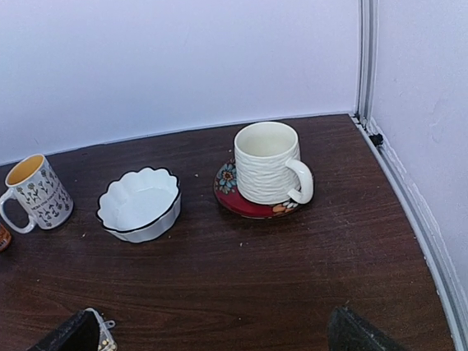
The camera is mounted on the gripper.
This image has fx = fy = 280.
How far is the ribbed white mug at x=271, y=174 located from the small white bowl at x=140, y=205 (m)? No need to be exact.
About 0.22 m.
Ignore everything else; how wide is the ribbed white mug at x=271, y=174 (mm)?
Just about 93 mm.
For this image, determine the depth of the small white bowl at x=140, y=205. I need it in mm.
451 mm from the camera.
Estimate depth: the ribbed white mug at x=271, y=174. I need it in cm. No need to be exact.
Estimated at 36 cm.
